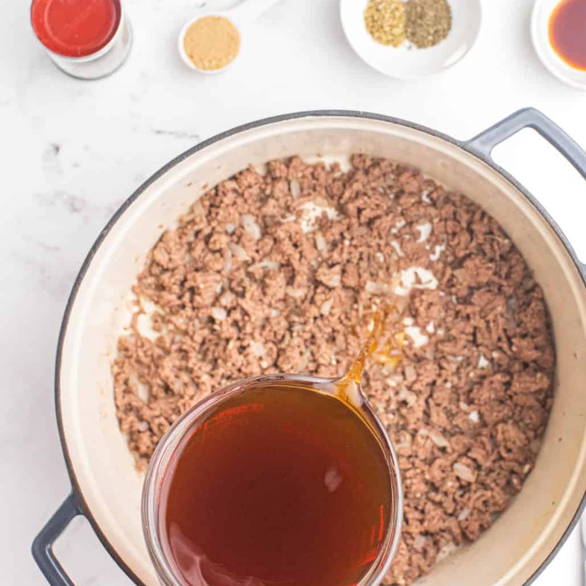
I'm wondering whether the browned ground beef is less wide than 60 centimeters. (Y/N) Y
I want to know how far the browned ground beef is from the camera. 82.5 centimeters
